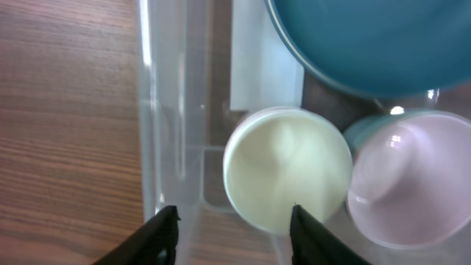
The gap from the gripper tips to the blue bowl located at (385, 48) is around 20 centimeters.
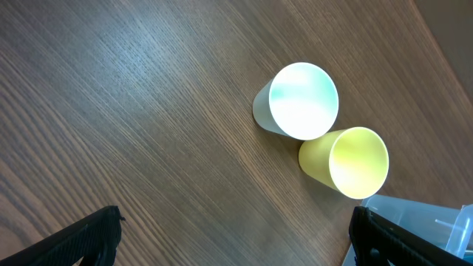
The gap from the gripper tips to the yellow cup located at (344, 158) is around 26 centimeters.
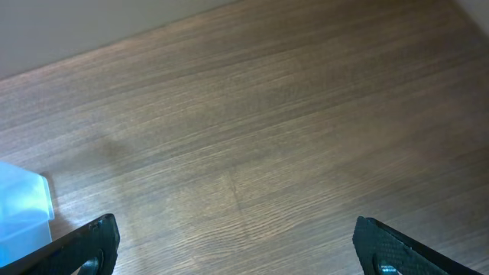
The gap from the gripper tips to the container located at (26, 205) is around 35 centimeters.
